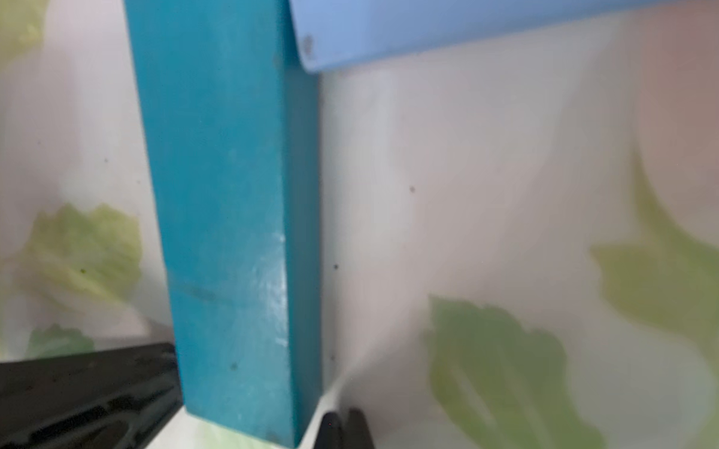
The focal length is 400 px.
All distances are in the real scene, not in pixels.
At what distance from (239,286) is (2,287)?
10.2 centimetres

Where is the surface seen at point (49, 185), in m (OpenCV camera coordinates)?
(-0.080, -0.010, 0.100)

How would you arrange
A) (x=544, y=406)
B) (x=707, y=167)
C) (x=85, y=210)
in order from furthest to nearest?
(x=85, y=210) → (x=544, y=406) → (x=707, y=167)

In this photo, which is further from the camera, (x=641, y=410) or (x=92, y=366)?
(x=92, y=366)

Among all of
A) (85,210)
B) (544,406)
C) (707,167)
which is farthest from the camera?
(85,210)

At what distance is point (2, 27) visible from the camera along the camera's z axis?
0.09 metres

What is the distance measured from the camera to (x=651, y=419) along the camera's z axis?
0.07 metres

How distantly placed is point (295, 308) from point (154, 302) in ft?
0.16

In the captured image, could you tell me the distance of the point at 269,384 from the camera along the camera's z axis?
3.15 inches

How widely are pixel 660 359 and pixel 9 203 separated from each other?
6.03 inches

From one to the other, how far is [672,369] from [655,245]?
0.02 m

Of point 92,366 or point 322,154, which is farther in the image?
point 92,366

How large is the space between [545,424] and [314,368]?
1.79 inches

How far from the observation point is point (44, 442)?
85mm

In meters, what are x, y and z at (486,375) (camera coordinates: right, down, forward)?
(0.024, 0.026, 0.080)

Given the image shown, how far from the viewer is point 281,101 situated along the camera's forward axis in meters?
0.06

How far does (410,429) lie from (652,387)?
0.149 feet

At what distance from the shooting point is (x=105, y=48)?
80 mm

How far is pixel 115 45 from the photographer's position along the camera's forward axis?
7.9 centimetres

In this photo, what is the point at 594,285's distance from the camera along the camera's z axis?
6.8 centimetres

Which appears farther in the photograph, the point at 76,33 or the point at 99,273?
the point at 99,273

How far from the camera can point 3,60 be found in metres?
0.09

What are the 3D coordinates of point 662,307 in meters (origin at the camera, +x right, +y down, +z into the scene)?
(0.047, 0.012, 0.066)
